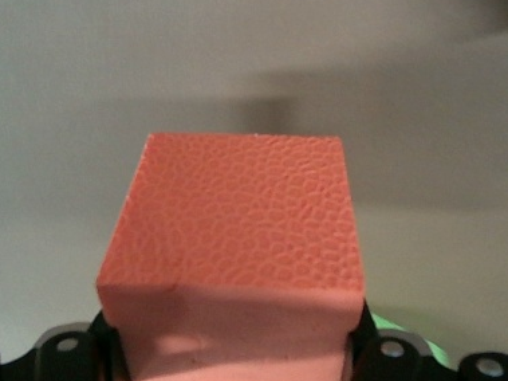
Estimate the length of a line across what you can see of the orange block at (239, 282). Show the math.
True span ≈ 5.8 cm
Edge pixels: (98, 281), (362, 284)
Apparent span = √((362 - 98)² + (284 - 281)²) = 264 px
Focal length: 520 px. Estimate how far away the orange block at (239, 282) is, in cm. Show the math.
Distance = focal length × true span / apparent span = 520 × 5.8 / 264 = 11.4 cm
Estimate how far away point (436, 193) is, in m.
0.223
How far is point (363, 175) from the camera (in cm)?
22.2
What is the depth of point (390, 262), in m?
0.246
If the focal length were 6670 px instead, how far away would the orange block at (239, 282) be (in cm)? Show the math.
Distance = focal length × true span / apparent span = 6670 × 5.8 / 264 = 146.5 cm
